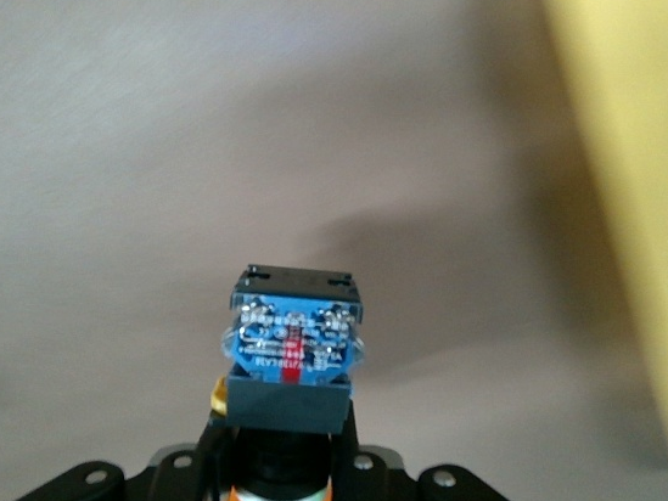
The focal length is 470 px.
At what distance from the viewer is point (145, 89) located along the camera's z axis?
0.570 ft

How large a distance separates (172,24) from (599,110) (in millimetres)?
158

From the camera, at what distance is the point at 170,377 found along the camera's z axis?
8.54 inches

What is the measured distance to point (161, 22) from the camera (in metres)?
0.166

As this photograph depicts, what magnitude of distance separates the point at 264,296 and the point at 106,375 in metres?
0.139

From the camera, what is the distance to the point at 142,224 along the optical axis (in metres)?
0.192

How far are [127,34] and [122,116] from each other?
0.095 feet

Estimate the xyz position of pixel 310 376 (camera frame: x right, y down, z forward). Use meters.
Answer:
(-0.006, 0.033, 0.122)

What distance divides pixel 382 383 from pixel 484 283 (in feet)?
0.217

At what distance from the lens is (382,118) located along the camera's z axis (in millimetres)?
179

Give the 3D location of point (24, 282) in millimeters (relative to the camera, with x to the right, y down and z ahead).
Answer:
(-135, 14, 200)

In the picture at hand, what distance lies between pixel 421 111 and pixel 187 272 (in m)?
0.116

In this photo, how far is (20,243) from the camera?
194 mm

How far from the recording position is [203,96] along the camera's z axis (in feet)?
0.575

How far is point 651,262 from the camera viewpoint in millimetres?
197

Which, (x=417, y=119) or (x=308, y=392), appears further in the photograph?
(x=417, y=119)

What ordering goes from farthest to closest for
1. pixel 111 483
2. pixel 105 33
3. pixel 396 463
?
pixel 105 33 → pixel 396 463 → pixel 111 483

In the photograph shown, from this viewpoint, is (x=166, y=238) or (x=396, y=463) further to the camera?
(x=166, y=238)

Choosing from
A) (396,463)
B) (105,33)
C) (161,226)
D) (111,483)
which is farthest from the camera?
(161,226)

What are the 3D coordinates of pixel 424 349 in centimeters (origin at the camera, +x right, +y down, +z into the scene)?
(4.1, 4.5, 21.4)

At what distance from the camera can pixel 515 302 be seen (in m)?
0.205

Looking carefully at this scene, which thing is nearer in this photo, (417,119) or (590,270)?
(417,119)

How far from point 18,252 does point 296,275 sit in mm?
137
